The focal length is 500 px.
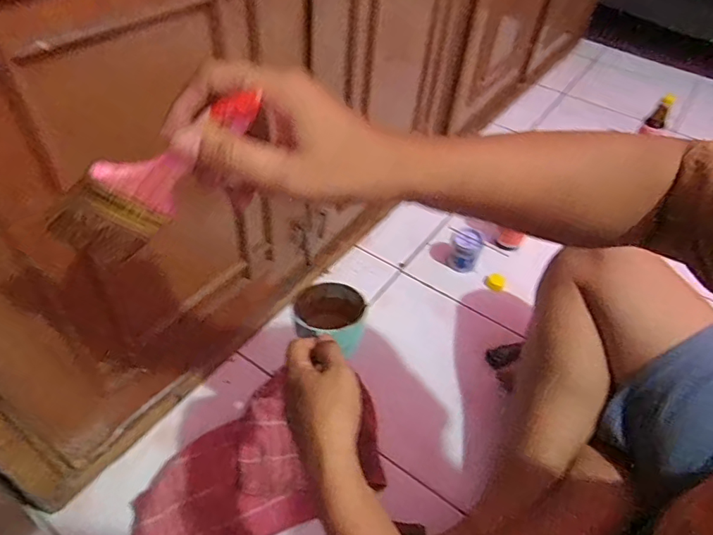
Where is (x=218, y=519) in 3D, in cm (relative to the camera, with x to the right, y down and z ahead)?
(-16.2, 29.5, 57.9)

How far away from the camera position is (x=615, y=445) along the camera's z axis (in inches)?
22.98

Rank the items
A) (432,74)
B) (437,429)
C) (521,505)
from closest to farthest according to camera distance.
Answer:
(521,505)
(437,429)
(432,74)

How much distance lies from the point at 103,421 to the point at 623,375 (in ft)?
2.089

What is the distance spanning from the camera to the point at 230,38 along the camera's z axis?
0.463 m

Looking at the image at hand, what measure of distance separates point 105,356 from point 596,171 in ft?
1.689

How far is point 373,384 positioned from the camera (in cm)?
72.6

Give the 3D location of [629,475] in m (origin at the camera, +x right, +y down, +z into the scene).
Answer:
(0.312, 0.238, 0.567)

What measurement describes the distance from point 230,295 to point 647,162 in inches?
20.26

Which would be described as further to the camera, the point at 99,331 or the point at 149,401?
the point at 149,401

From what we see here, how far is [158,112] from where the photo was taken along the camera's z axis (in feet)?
1.464

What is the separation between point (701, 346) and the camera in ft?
1.854

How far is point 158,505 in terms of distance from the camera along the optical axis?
0.570m

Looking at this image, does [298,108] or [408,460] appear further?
[408,460]

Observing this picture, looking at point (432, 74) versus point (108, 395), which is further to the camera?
point (432, 74)

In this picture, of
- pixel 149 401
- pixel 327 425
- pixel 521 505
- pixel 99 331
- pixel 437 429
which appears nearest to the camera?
pixel 327 425

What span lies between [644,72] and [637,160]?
1.531 metres

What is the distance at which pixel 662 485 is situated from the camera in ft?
1.808

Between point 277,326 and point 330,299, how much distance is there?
25.9cm

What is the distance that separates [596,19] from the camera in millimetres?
1700

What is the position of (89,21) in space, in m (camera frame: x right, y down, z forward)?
(-0.200, -0.184, 0.370)

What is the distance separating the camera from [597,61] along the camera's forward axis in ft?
5.259

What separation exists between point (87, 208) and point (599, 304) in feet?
1.855
